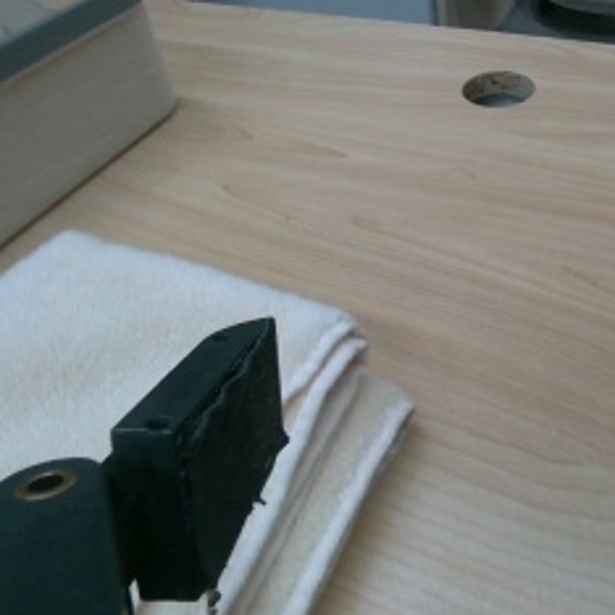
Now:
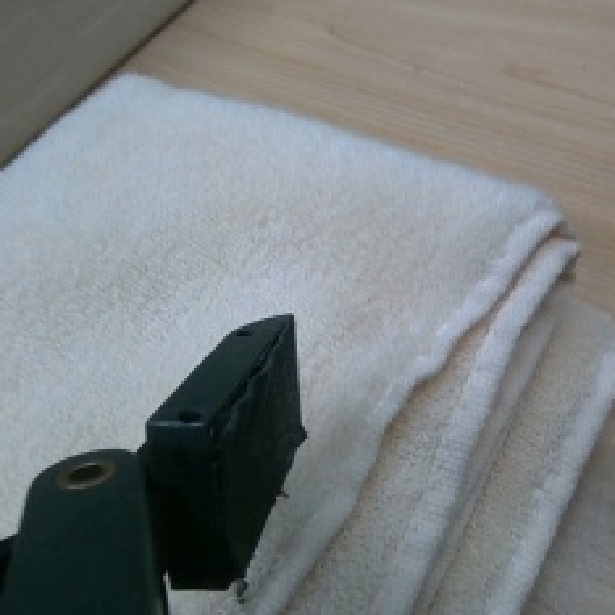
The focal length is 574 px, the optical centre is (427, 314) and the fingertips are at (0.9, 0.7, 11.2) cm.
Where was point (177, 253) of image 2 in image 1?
[105, 354]
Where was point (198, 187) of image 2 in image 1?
[121, 311]
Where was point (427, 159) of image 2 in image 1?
[276, 291]
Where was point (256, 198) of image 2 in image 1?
[161, 317]
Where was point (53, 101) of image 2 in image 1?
out of view
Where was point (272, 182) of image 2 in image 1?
[172, 307]
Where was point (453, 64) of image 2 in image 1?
[314, 216]
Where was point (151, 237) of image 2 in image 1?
[87, 344]
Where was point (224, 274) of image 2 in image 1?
[138, 367]
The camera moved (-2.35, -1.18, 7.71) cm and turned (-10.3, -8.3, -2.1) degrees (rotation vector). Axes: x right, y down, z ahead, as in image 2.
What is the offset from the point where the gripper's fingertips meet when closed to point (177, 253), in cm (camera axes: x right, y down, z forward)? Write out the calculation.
In image 1: (105, 354)
Lens distortion: small
Without the rotation = (105, 354) rotated by (10.3, 8.3, 2.1) degrees = (206, 241)
Parallax in x = 206 - 177 = 29 px
Pixels from centre = 206 - 427 = -221 px
Depth = (focal length * move right - pixels from centre * move ahead) / parallax = (574 * (-2.35) - (-221) * 7.71) / 29 = (-1348.9 - (-1703.91)) / 29 = 355.01 / 29 = 12.2 cm
Right of the camera = (x - centre x) * depth / focal length = (177 - 427) * 12.2 / 574 = -5.3 cm
Down from the camera = (y - centre y) * depth / focal length = (253 - 314) * 12.2 / 574 = -1.3 cm
Offset = (right, down, depth) - fingertips = (-5.3, -1.3, 12.2) - (0.9, 0.7, 11.2) = (-6.2, -2.0, 1.0) cm
Between the fingers? no
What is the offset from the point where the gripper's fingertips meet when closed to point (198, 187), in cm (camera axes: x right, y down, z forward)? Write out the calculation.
In image 1: (121, 311)
Lens distortion: small, but the point shifts too little to triangulate reliably
Depth by eye ≈ 13.4 cm
Right of the camera = (x - centre x) * depth / focal length = (198 - 427) * 13.4 / 574 = -5.3 cm
Down from the camera = (y - centre y) * depth / focal length = (187 - 314) * 13.4 / 574 = -3.0 cm
Offset = (right, down, depth) - fingertips = (-5.3, -3.0, 13.4) - (0.9, 0.7, 11.2) = (-6.2, -3.7, 2.2) cm
Between the fingers? no
